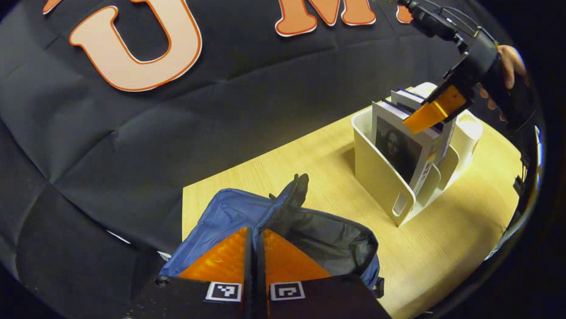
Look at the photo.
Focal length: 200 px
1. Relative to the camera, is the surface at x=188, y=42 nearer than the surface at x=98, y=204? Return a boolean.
true
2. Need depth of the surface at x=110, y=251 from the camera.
roughly 36.1cm
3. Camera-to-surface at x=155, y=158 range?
roughly 51.1cm
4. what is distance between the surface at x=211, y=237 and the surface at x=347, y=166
roughly 42.2cm
